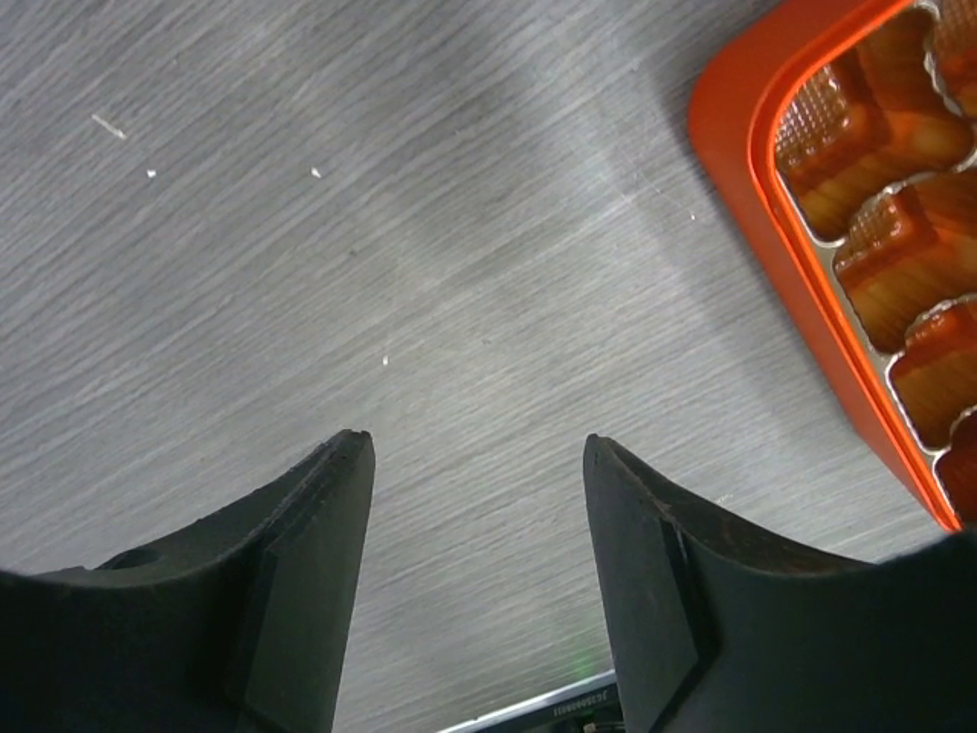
**Question:** what's the side-to-side gap from the fingers to the orange gridded box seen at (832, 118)
(in cm)
**Answer:** The side offset from the fingertips to the orange gridded box works out to 10.9 centimeters to the right.

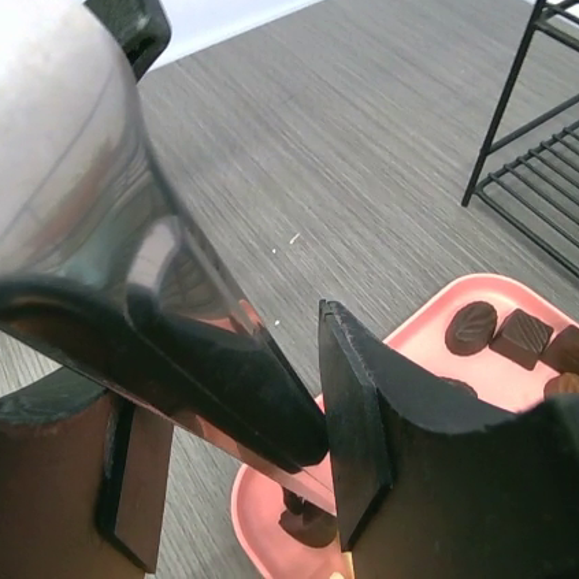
**Question:** what's the side-to-side gap from the fingers to the chocolate seen at (470, 331)
(in cm)
**Answer:** The side offset from the fingertips to the chocolate seen at (470, 331) works out to 12.2 centimeters to the right.

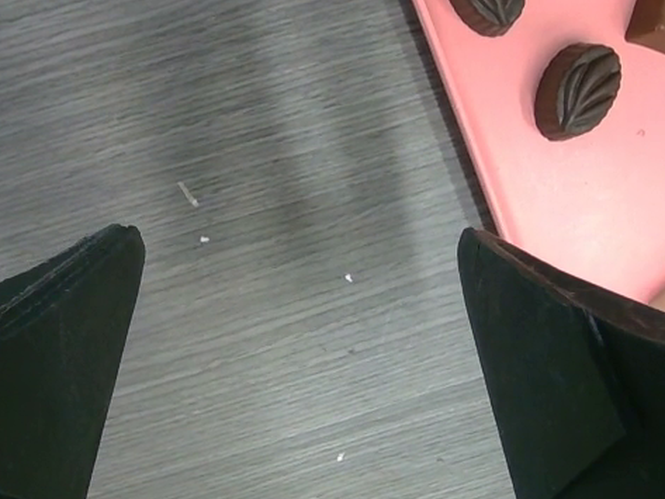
**Question:** what's the side-to-side gap from the fingers to the pink tray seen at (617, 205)
(in cm)
**Answer:** The side offset from the fingertips to the pink tray works out to 11.9 centimeters to the right.

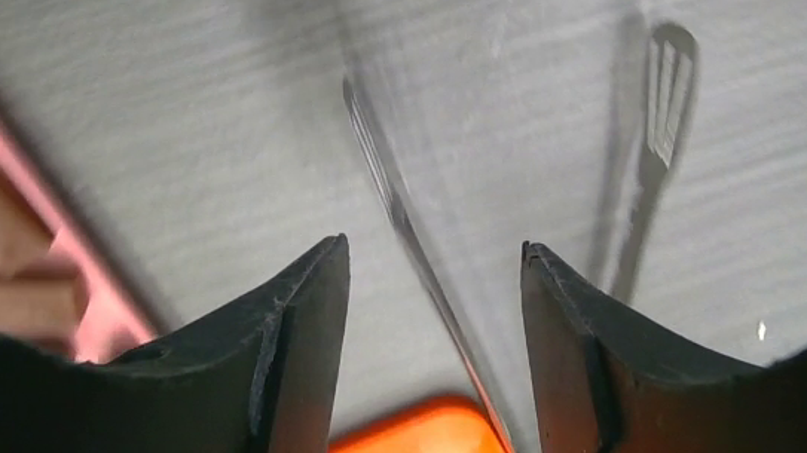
**Question:** what's the side-to-side gap from the fingers to the pink tray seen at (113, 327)
(in cm)
**Answer:** The side offset from the fingertips to the pink tray works out to 14.1 centimeters to the left.

